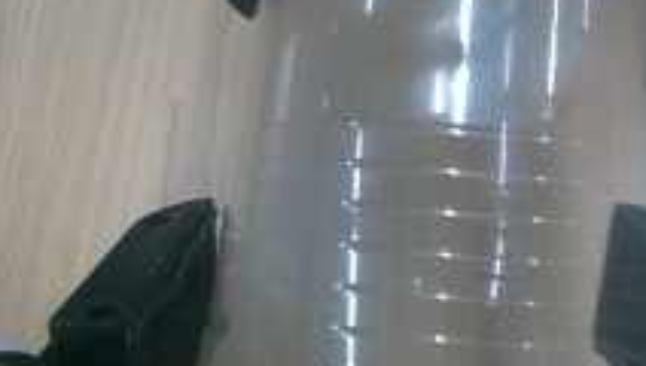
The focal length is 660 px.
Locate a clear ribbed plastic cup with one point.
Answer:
[452,242]

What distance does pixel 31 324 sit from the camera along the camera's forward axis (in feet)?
0.70

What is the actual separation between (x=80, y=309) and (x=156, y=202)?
148mm

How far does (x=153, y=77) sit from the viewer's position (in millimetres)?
243

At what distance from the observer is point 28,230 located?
0.754ft

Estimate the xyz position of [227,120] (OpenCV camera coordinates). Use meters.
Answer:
(-0.032, -0.021, 0.226)

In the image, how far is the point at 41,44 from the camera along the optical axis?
269 mm

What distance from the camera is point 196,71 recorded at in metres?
0.24

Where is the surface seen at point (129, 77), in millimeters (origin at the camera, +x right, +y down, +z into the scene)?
(-70, -38, 247)

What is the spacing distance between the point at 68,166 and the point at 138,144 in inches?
1.08

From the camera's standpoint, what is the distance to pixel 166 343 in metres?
0.08

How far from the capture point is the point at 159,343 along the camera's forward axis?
0.08 m

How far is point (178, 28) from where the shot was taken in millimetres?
250
